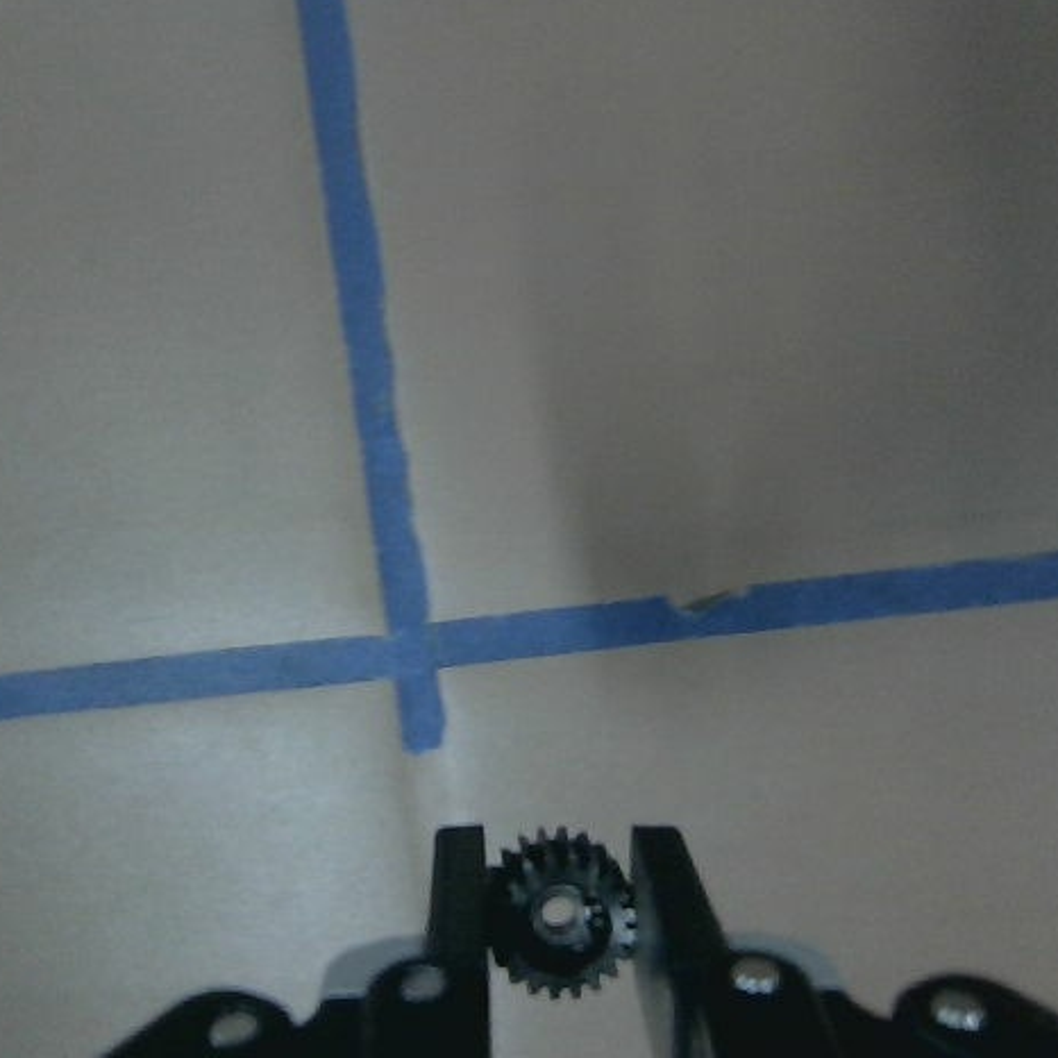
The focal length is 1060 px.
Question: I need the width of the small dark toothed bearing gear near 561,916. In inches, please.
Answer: 0.7 in

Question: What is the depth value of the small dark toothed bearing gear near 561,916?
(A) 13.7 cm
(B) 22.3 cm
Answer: (A)

